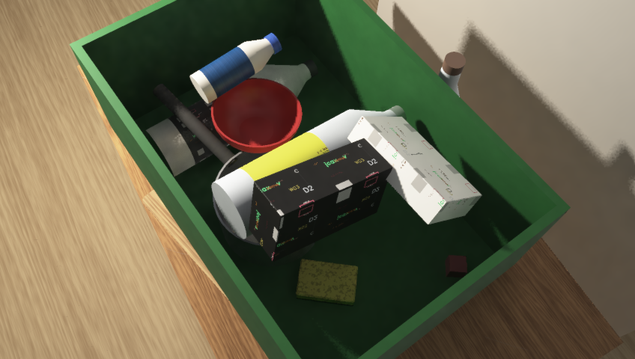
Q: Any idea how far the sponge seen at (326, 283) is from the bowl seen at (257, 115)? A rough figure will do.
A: 29 cm
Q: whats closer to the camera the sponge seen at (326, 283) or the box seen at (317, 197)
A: The box
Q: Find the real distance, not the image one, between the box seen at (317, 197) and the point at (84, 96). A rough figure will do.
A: 157 cm
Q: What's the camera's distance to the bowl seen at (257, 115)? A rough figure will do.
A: 95 cm
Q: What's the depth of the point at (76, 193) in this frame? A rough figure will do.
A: 186 cm
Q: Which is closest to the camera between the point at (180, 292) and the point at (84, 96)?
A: The point at (180, 292)
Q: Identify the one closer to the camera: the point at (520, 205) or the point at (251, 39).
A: The point at (520, 205)
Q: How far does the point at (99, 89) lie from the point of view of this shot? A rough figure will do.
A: 82 cm
